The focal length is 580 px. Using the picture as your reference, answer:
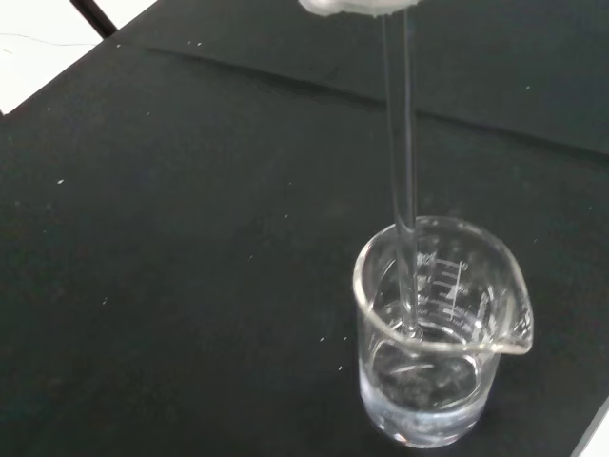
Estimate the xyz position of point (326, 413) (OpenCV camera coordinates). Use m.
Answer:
(0.010, 0.096, 0.302)

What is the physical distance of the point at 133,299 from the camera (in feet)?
1.18

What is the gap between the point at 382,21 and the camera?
0.52 m

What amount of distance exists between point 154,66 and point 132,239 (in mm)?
207

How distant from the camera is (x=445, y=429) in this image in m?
0.27

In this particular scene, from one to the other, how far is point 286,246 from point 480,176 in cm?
14.4

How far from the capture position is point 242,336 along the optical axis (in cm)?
33.6

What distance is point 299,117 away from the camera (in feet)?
1.52

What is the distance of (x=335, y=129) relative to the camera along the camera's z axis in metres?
0.45

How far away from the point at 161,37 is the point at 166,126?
137mm

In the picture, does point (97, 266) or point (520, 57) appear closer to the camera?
point (97, 266)

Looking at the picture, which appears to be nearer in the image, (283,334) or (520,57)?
(283,334)

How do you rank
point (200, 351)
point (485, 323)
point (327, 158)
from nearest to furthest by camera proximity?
point (485, 323)
point (200, 351)
point (327, 158)

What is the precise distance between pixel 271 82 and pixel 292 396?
28.7 cm

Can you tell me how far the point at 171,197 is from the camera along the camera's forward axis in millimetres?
417

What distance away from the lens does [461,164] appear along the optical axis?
41.4cm

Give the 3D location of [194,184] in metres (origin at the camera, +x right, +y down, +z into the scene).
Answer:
(-0.082, -0.033, 0.423)
